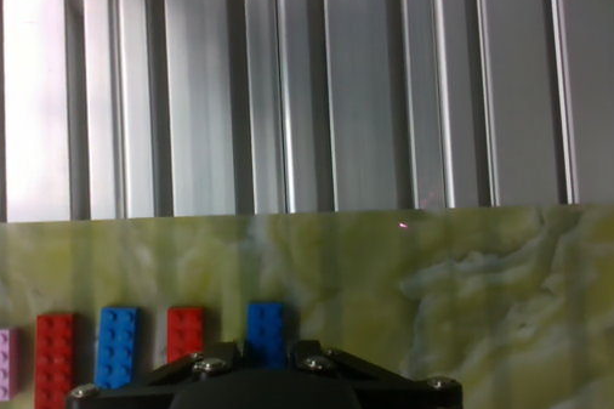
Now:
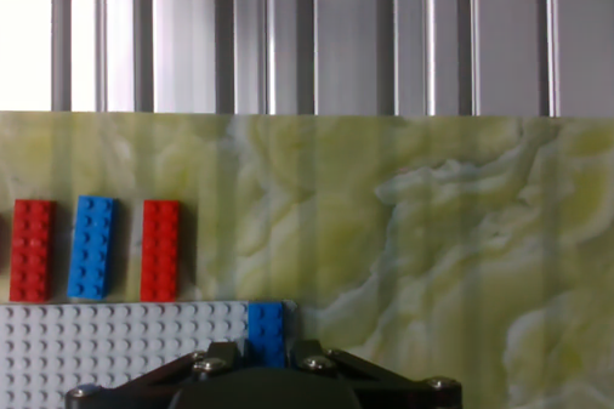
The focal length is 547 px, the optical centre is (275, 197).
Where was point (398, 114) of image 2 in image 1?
[418, 208]
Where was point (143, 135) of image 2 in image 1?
[164, 240]
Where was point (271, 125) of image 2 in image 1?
[291, 223]
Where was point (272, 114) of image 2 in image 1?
[292, 213]
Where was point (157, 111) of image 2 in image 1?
[176, 215]
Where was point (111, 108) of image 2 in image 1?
[130, 215]
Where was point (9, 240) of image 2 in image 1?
[32, 358]
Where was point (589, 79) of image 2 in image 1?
[604, 165]
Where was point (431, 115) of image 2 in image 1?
[451, 208]
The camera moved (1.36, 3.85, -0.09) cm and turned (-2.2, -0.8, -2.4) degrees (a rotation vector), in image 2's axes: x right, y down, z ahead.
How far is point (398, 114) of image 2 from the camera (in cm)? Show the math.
Match in image 1: (418, 208)
Lens distortion: small
With the camera's turn undone = (418, 208) rotated by (2.2, 0.8, 2.4) degrees = (426, 193)
Parallax in y = 193 - 114 = 79 px
Pixels from centre = 193 - 197 = -4 px
Depth = (focal length · move down - pixels from centre · move ahead) / parallax = (547 · 3.85 - (-4) · (-0.09)) / 79 = (2105.95 - 0.36) / 79 = 2105.59 / 79 = 26.7 cm
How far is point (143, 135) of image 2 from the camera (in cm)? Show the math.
Match in image 1: (164, 240)
Lens distortion: small
With the camera's turn undone = (164, 240) rotated by (2.2, 0.8, 2.4) degrees = (171, 214)
Parallax in y = 214 - 135 = 79 px
Pixels from centre = 214 - 197 = 17 px
Depth = (focal length · move down - pixels from centre · move ahead) / parallax = (547 · 3.85 - 17 · (-0.09)) / 79 = (2105.95 - (-1.53)) / 79 = 2107.48 / 79 = 26.7 cm
